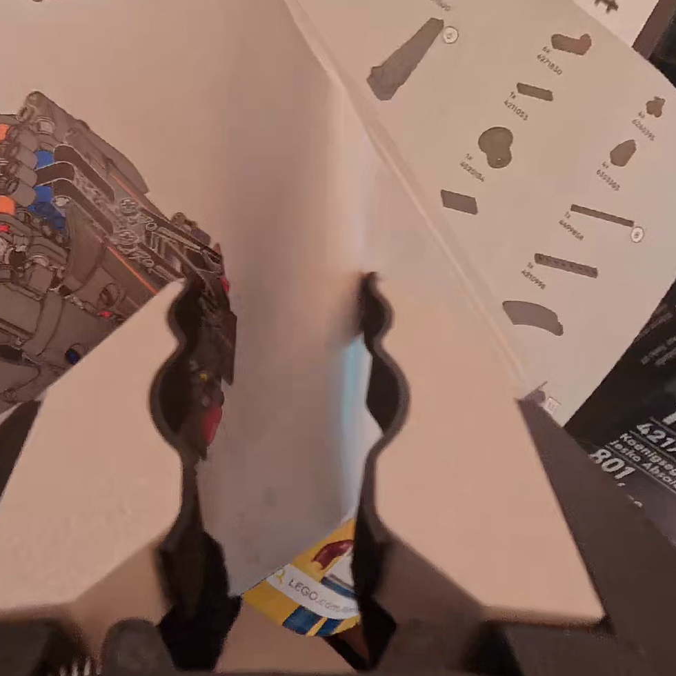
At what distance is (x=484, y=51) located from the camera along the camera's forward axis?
0.506ft

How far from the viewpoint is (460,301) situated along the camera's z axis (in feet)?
0.524

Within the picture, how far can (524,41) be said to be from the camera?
0.511 feet

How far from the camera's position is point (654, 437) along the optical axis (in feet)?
0.765

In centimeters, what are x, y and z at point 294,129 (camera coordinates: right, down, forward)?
(-1.2, -5.4, 14.2)

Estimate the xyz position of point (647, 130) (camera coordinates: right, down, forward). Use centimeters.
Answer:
(8.5, -5.9, 16.5)

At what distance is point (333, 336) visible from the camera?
14.6 centimetres

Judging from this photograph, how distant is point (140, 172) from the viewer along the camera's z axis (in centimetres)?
13.6

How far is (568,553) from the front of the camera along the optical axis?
7.2 cm

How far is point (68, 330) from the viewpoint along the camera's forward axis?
0.439 feet

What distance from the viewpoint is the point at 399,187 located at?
6.00 inches
